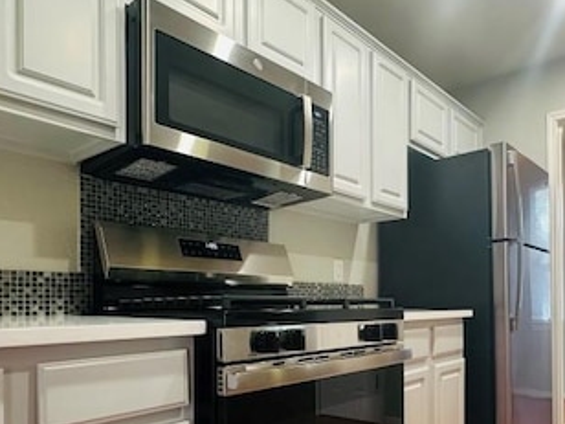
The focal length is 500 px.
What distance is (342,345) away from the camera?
1.44 meters

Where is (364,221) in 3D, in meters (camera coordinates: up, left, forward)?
(-0.06, -0.45, 2.66)

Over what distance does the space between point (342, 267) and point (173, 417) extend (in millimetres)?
1548

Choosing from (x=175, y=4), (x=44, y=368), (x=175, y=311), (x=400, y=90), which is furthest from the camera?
(x=400, y=90)

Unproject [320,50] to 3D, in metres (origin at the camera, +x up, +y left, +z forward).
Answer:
(0.62, -0.17, 2.15)

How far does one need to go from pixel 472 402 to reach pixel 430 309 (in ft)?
1.74

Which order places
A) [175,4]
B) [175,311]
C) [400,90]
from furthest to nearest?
[400,90], [175,4], [175,311]

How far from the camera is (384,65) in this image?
250cm

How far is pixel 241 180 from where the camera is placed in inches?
70.2

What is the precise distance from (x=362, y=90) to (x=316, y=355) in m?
1.39

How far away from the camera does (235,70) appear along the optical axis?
1.73m

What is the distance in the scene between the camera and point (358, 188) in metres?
2.24

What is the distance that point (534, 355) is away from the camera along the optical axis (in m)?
2.46

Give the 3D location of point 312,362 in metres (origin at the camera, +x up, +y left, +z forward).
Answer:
(-0.42, -0.09, 1.33)

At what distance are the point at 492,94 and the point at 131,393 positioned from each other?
3.04 meters

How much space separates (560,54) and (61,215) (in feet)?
9.36

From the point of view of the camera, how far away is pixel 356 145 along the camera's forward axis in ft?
7.42

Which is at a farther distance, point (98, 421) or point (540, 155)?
point (540, 155)

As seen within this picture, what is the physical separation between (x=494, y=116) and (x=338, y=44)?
1535 mm

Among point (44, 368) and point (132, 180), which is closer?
point (44, 368)

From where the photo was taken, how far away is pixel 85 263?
1.66m

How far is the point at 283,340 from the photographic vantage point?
49.9 inches

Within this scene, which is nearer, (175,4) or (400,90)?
(175,4)
